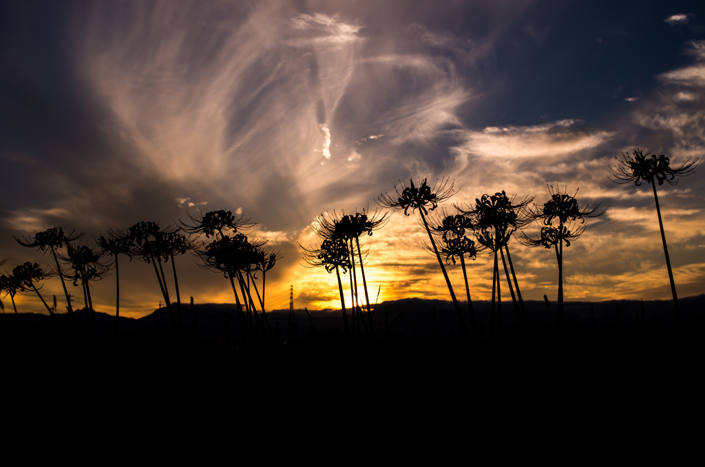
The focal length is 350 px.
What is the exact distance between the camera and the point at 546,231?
21.5 meters

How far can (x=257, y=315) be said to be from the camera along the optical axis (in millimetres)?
19828

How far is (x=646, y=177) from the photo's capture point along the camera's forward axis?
20.1 metres

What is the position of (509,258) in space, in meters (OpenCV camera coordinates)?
(10.74, 1.72, 23.95)

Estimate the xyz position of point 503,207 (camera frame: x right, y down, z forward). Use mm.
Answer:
(9295, -1588, 21484)

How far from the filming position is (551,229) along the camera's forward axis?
21.2 metres

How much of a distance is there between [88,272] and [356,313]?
2454 centimetres

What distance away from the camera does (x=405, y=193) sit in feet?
64.9

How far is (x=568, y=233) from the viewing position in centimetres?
2083

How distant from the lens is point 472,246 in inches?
930

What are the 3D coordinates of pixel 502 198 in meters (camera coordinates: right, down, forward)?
(9.27, -2.14, 21.52)

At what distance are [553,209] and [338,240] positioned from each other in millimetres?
13037

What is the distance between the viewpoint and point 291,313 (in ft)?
117

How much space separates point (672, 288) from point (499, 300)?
31.2 feet

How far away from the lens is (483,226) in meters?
22.3
